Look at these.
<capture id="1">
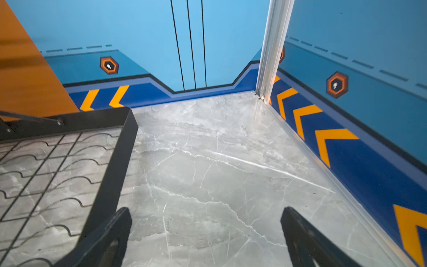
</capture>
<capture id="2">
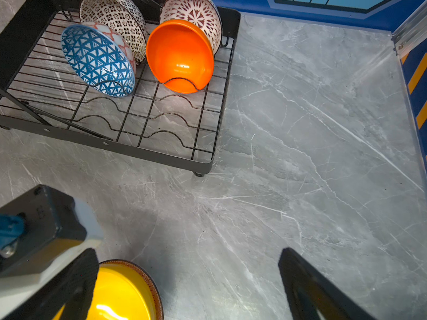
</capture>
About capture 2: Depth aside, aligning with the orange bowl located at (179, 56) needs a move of 2.5cm to the left and 9.5cm up.
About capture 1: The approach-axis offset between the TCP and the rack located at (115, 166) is 12.2cm.
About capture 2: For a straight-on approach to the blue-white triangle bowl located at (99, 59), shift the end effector 16.8cm to the left and 8.9cm up.
